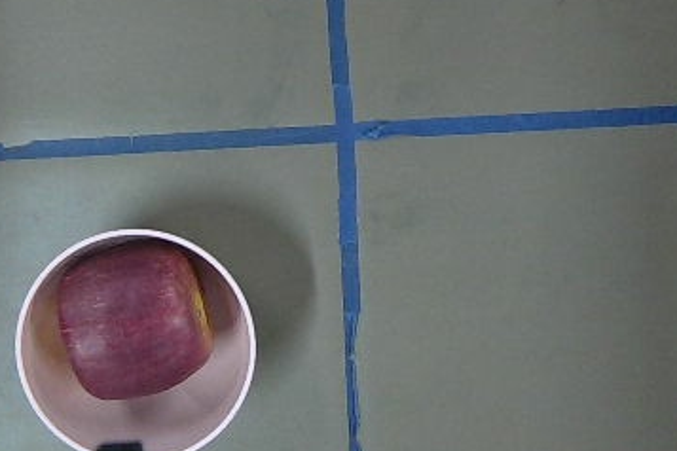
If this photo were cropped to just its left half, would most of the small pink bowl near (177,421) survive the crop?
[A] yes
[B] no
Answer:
[A] yes
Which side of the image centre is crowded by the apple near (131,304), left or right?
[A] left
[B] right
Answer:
[A] left
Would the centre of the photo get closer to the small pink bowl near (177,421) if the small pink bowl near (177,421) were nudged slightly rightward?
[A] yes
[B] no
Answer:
[A] yes
